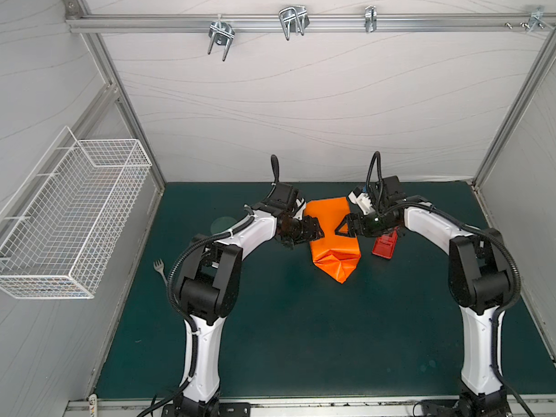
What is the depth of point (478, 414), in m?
0.66
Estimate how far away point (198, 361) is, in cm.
60.6
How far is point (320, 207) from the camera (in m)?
1.07
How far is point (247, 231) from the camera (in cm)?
65.0
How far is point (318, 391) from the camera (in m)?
0.79
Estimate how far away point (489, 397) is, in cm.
65.2
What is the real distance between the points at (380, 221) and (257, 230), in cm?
36.0
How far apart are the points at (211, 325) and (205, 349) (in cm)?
5.6
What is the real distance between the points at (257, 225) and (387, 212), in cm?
31.1
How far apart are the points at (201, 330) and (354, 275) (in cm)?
54.2
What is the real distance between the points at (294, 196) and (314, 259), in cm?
21.1
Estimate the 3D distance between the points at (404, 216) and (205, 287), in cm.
45.9
